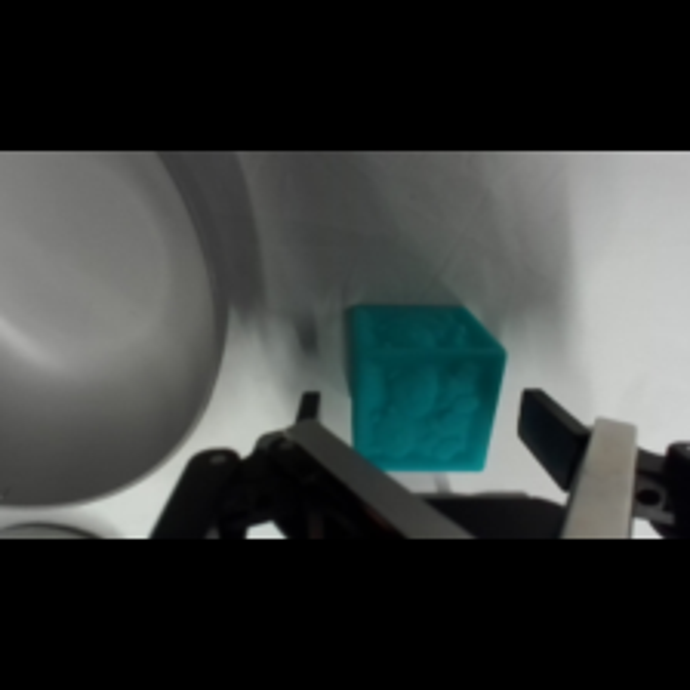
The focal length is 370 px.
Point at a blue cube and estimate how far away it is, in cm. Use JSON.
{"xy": [423, 386], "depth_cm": 13.8}
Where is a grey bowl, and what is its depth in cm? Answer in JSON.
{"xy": [93, 331], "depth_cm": 17.6}
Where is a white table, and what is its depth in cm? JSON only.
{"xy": [617, 263], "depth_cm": 16.6}
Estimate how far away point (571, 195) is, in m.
0.156
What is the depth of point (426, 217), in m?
0.159
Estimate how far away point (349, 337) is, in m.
0.175
